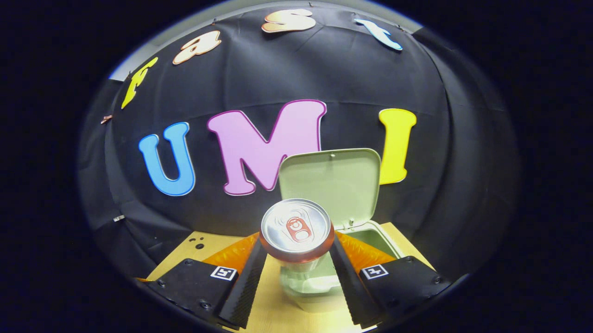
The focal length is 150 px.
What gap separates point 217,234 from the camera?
2.122 feet

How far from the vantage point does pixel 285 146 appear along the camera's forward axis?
0.40 metres

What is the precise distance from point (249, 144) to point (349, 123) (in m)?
0.28

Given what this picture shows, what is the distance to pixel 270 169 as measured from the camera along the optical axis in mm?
425

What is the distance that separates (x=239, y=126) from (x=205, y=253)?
65.4 cm

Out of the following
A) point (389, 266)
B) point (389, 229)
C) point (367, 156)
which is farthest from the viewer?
point (389, 229)

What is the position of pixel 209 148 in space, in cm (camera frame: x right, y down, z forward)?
(-26.5, -7.9, 39.0)

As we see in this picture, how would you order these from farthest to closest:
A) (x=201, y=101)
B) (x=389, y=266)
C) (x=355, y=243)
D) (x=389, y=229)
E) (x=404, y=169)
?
(x=389, y=229) > (x=404, y=169) > (x=201, y=101) > (x=355, y=243) > (x=389, y=266)

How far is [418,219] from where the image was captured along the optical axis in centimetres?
53.4

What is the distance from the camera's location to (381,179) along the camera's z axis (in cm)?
44.5

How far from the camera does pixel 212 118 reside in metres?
0.35

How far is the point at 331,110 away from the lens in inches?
14.13

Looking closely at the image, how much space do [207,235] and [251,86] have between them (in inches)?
32.61

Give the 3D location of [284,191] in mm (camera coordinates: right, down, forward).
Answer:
(-22, 40, 259)

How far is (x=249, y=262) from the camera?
81mm

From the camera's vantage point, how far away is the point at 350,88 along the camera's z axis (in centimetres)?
33.1

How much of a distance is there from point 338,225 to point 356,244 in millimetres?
195

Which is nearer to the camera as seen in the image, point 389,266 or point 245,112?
point 389,266

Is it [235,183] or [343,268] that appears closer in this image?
[343,268]

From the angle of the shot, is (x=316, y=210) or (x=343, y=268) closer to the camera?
(x=343, y=268)

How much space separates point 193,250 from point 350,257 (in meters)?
0.78

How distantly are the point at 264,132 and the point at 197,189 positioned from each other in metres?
0.34

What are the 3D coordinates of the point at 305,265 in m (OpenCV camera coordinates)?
(0.007, 0.087, 0.099)
